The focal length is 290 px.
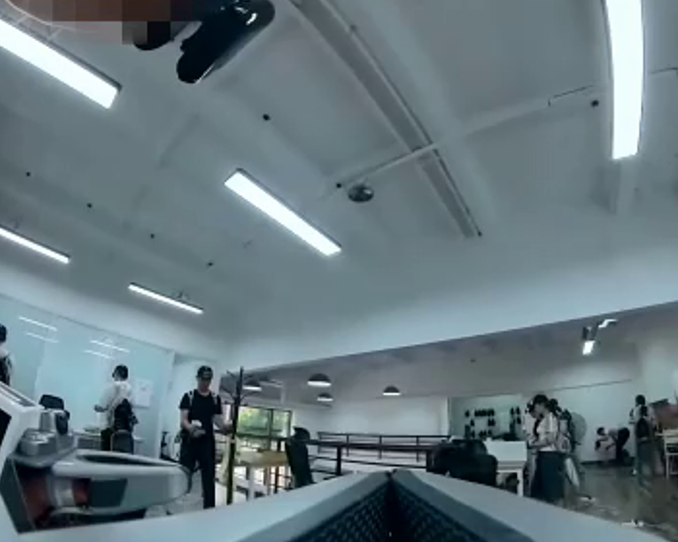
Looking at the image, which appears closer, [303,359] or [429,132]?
[429,132]

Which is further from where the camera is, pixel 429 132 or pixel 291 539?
pixel 429 132

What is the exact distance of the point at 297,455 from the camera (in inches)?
106.40

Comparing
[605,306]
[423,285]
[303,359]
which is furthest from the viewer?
[303,359]

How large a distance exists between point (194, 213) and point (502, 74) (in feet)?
12.288

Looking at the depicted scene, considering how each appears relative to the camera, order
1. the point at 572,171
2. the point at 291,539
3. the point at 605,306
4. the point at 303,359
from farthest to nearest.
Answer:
1. the point at 303,359
2. the point at 572,171
3. the point at 605,306
4. the point at 291,539

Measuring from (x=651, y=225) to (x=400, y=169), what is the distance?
265.5 cm

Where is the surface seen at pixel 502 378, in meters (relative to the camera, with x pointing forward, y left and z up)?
(3.924, -2.581, -1.661)

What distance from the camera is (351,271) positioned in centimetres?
434.1

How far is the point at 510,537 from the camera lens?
45mm

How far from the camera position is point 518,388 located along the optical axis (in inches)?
148.02

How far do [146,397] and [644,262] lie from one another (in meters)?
7.350

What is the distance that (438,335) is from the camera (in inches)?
119.03

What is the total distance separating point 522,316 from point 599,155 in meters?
1.753

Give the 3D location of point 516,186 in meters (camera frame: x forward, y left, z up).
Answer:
(2.649, -1.756, 0.933)

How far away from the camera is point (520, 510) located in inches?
2.13

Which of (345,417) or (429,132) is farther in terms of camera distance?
(345,417)

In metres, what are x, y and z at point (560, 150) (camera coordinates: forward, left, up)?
(2.147, -1.919, 1.197)

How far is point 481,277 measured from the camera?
2.995 m

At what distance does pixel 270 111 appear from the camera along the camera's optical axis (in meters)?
2.581

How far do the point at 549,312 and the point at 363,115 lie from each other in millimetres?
2513

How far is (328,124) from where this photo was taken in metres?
2.628

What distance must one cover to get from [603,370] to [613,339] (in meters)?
0.536
